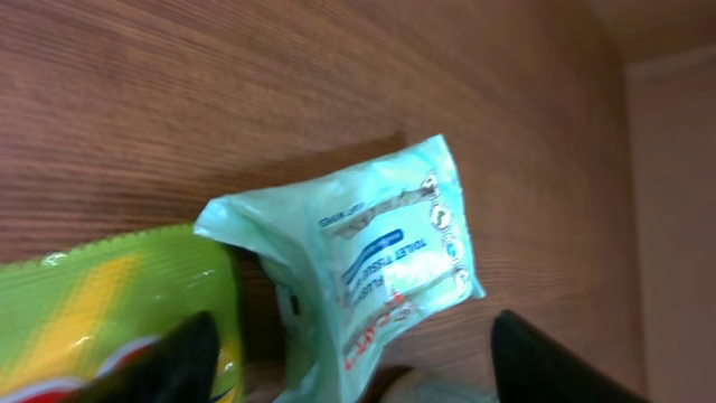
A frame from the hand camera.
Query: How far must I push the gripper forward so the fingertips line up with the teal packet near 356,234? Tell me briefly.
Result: 1.4 inches or so.
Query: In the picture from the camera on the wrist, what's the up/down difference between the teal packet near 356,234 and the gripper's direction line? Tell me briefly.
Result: Target offset 0.3 inches up.
